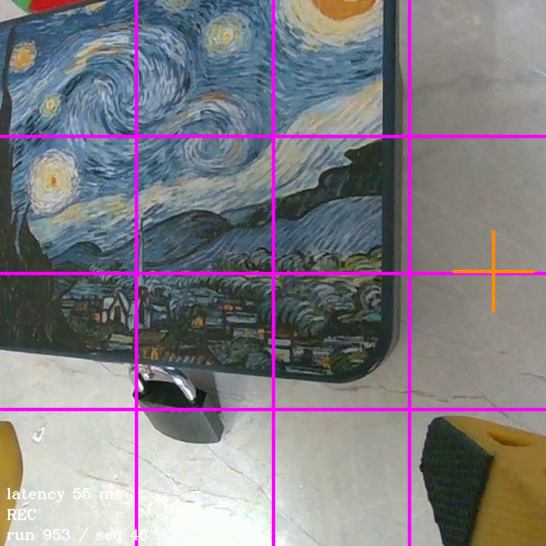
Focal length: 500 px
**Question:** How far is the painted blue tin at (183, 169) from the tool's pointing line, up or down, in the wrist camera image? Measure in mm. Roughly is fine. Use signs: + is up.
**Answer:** 29

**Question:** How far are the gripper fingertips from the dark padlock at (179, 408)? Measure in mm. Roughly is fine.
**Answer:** 105

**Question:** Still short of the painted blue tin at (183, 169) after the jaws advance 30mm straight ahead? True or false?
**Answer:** True.

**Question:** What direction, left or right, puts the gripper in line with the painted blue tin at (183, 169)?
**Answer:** left

